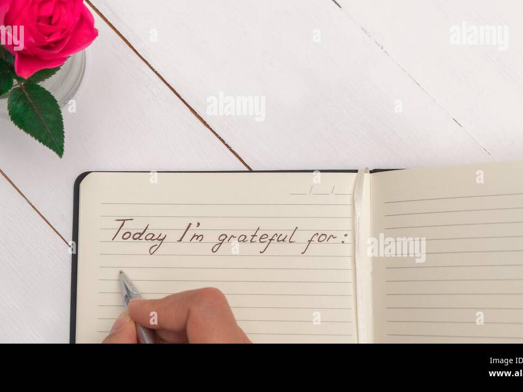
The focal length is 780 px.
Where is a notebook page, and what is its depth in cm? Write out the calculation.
Pixel: (222, 248)
Edge pixels: (78, 236), (352, 261)
Apparent size = √((352 - 78)² + (261 - 236)²) = 275 px
True size ≈ 13.2 cm
Depth = focal length · true size / apparent size = 780 · 13.2 / 275 = 37.4 cm
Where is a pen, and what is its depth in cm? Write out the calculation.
Pixel: (126, 298)
Edge pixels: (120, 271), (149, 342)
Apparent size = √((149 - 120)² + (342 - 271)²) = 77 px
True size ≈ 3.6 cm
Depth = focal length · true size / apparent size = 780 · 3.6 / 77 = 36.5 cm
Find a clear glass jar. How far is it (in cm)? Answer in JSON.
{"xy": [52, 84], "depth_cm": 36.9}
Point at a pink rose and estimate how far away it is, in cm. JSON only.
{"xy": [40, 12], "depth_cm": 30.3}
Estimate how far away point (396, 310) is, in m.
0.363
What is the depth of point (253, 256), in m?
0.373
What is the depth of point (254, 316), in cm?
36.9
